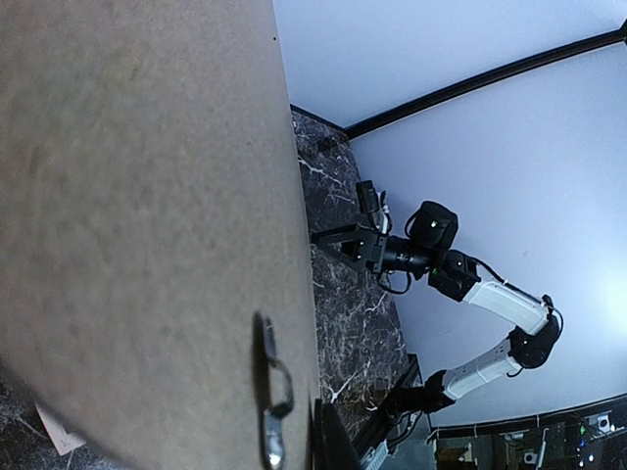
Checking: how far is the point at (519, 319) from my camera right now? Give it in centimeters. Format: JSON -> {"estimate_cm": 51.1}
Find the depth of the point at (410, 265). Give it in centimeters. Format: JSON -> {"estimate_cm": 54.6}
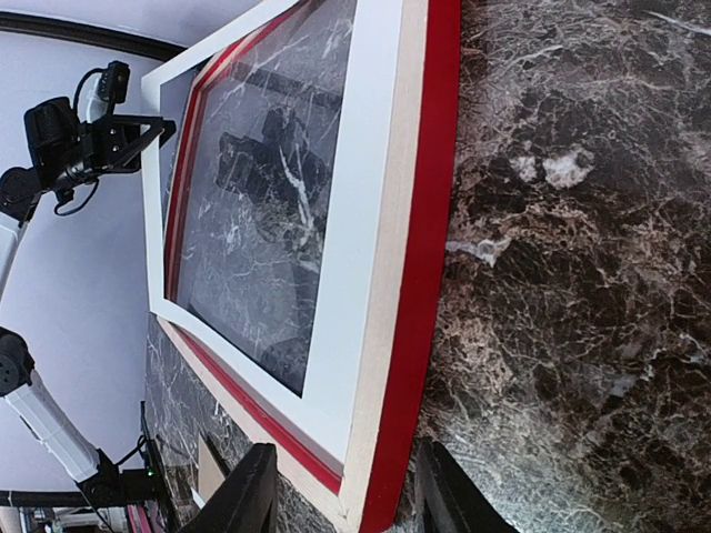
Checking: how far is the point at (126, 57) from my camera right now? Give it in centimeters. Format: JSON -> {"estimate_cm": 54.9}
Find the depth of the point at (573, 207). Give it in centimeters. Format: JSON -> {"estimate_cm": 9.7}
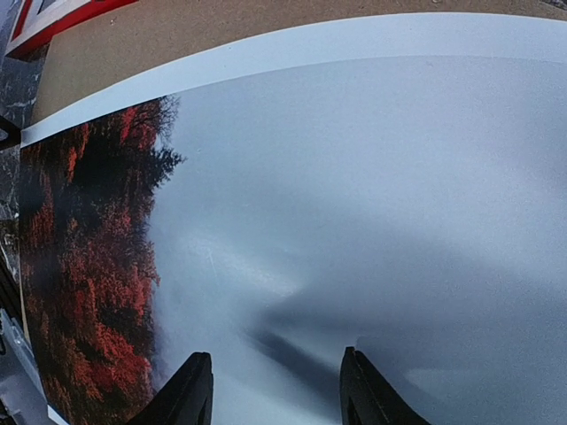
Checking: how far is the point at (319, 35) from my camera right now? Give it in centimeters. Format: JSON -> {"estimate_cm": 9.4}
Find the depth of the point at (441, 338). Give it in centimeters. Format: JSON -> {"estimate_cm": 8.2}
